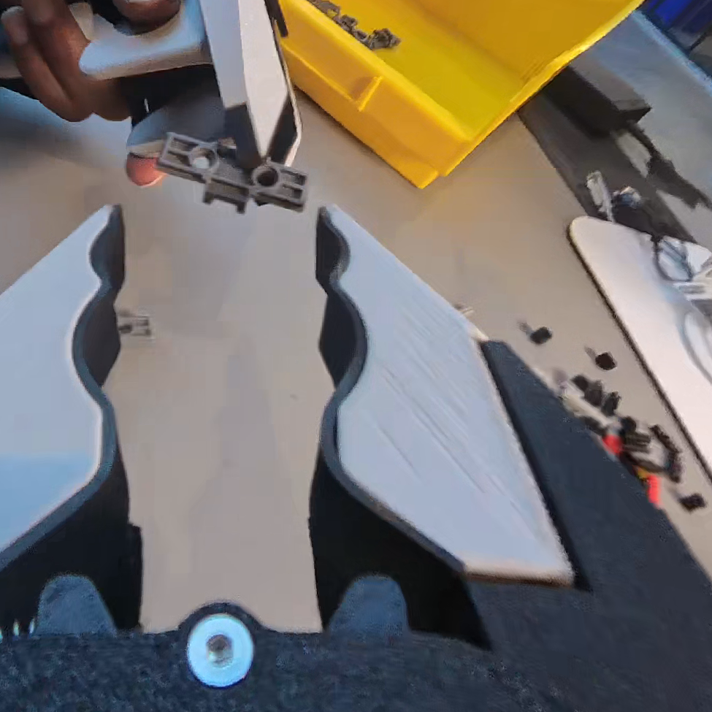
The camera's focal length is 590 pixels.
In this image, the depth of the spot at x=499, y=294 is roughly 34.8cm.
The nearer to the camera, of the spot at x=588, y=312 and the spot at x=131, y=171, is the spot at x=131, y=171.
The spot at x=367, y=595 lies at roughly 6.5cm from the camera.
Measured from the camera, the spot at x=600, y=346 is 37.0cm away.
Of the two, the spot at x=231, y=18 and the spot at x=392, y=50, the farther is the spot at x=392, y=50.
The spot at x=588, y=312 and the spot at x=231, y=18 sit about 29.9cm from each other.
